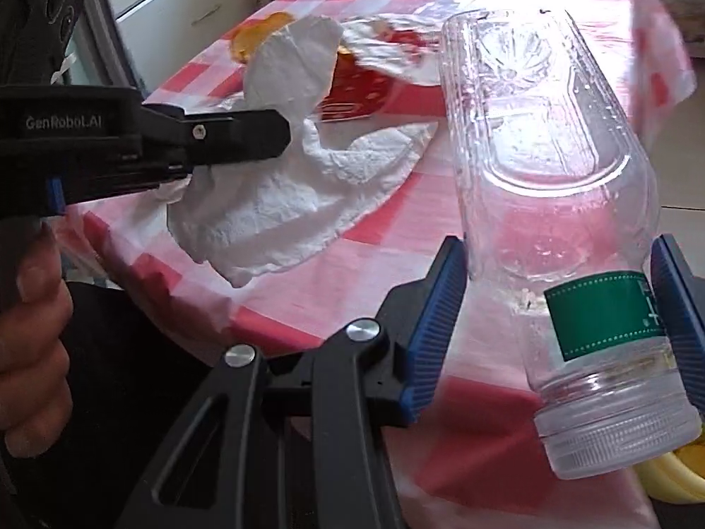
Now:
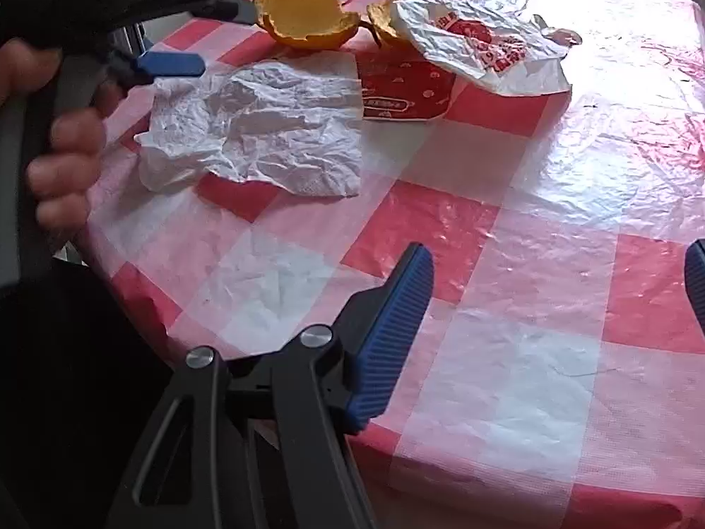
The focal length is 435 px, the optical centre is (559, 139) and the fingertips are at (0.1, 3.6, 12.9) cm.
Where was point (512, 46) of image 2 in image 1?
[438, 46]
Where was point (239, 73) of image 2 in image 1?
[226, 101]
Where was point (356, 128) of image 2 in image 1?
[316, 131]
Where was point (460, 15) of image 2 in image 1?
[398, 27]
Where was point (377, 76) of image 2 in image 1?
[334, 88]
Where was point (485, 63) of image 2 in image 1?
[412, 63]
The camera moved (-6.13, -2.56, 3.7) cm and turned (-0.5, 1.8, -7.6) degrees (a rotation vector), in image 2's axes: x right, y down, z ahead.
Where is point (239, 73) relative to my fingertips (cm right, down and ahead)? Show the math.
In image 1: (226, 101)
Lens distortion: too large to triangulate
Estimated depth ≈ 24.1 cm
Right of the camera ≈ -22.4 cm
Down from the camera ≈ -4.6 cm
From the fingertips = (right, down, depth) - fingertips = (-22.4, -4.6, 24.1) - (0.1, 3.6, 12.9) = (-22.5, -8.2, 11.2) cm
Is that point where the fingertips would close? no
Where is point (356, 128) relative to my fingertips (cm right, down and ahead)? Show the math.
In image 1: (316, 131)
Lens distortion: too large to triangulate
Estimated depth ≈ 23.1 cm
Right of the camera ≈ -11.7 cm
Down from the camera ≈ -0.6 cm
From the fingertips = (right, down, depth) - fingertips = (-11.7, -0.6, 23.1) - (0.1, 3.6, 12.9) = (-11.8, -4.2, 10.2) cm
Is that point where the fingertips would close? no
